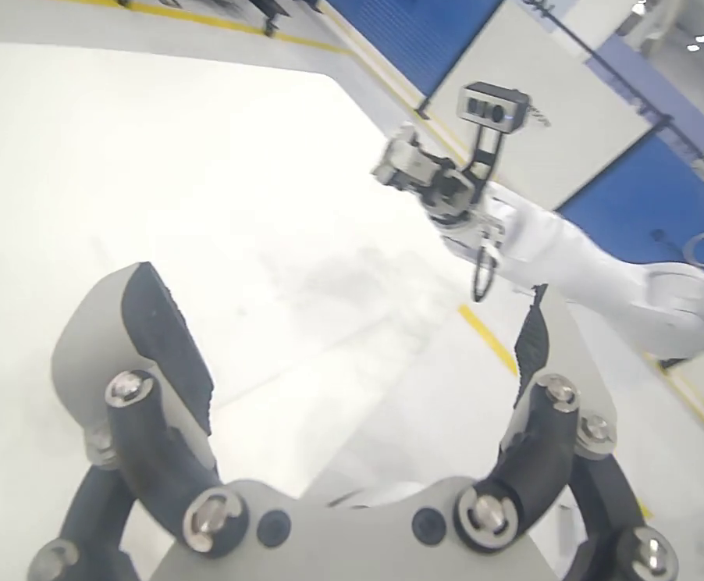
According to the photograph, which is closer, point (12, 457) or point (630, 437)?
point (12, 457)

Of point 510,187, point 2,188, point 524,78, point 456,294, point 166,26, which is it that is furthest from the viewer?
point 510,187

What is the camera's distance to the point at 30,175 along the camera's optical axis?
34.5 cm

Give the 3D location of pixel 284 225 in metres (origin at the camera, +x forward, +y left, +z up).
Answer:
(0.501, 0.090, 0.087)

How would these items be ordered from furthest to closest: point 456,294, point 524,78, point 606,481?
point 524,78, point 456,294, point 606,481

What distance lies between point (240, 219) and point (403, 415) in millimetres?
1005

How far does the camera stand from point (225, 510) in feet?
0.204

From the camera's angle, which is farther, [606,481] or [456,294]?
[456,294]

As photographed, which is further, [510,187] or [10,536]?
[510,187]

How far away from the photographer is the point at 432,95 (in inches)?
119.96

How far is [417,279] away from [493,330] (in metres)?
1.419

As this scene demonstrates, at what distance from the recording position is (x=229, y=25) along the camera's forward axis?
235.1 centimetres

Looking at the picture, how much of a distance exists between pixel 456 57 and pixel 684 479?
325.5 cm

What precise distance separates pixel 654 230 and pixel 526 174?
3.238 feet

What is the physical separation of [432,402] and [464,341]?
0.427m

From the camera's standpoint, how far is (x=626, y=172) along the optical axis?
2477 mm

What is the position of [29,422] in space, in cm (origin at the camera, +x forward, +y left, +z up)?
(25.6, 22.3, -9.2)

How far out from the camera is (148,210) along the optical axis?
15.61 inches

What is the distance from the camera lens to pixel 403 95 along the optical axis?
3.214 meters

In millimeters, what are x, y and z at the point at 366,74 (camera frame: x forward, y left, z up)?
(3149, -124, 1886)

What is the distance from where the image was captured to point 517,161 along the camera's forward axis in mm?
2869

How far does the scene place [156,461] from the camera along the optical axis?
0.069m

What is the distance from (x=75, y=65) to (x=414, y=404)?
125.5 centimetres
